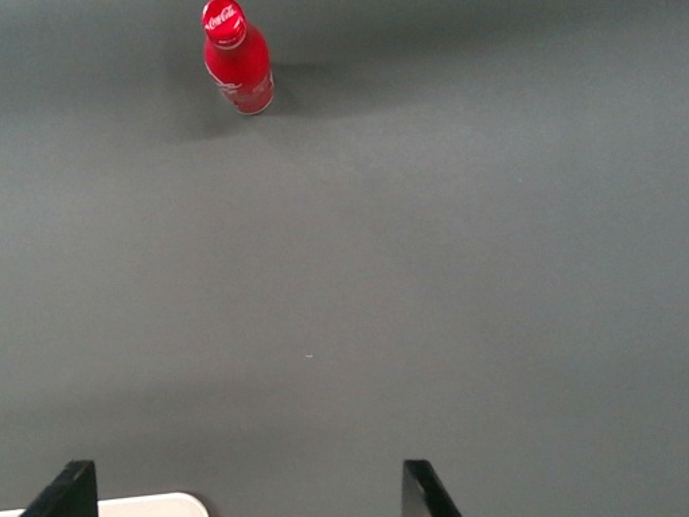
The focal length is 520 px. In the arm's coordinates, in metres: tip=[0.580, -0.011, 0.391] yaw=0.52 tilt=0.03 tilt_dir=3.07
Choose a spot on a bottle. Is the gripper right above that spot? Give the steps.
Bottle: at (236, 47)
Spot straight below the gripper: (279, 302)
Offset right in the picture ~ -0.023 m
Offset up in the picture ~ 0.201 m
Picture right, in the arm's axes = (cos(yaw), sin(yaw)) = (cos(0.52), sin(0.52)) = (0.868, 0.497)
Picture up, in the arm's axes = (-sin(yaw), cos(yaw)) = (-0.497, 0.868)
Move = offset right * picture right + offset up * picture up = -0.023 * (0.868, 0.497) + 0.201 * (-0.497, 0.868) = (-0.120, 0.163) m
Target = tip + move = (0.580, -0.011) + (-0.120, 0.163) = (0.460, 0.152) m
Length of the move = sqrt((-0.120)**2 + 0.163**2) = 0.202 m
Lined up (within 0.02 m)? 0.202 >= 0.02, so no
